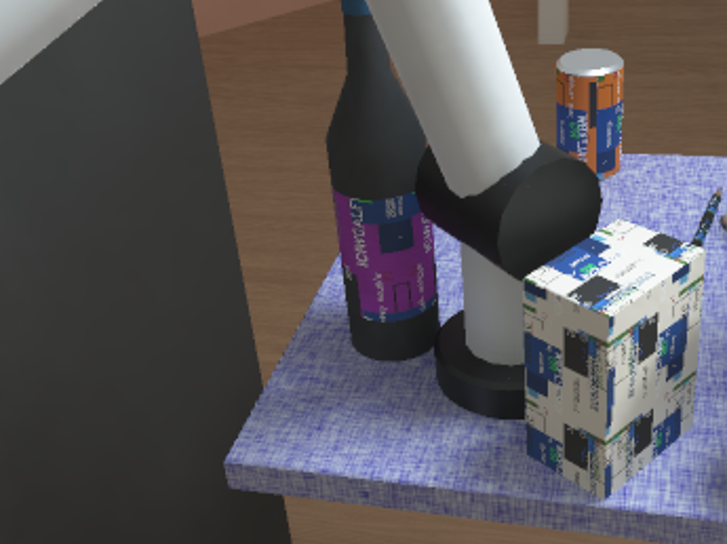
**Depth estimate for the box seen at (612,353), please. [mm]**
About 672 millimetres.

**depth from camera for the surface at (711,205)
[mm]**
About 1032 millimetres.

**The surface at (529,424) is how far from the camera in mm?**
761 millimetres, roughly.

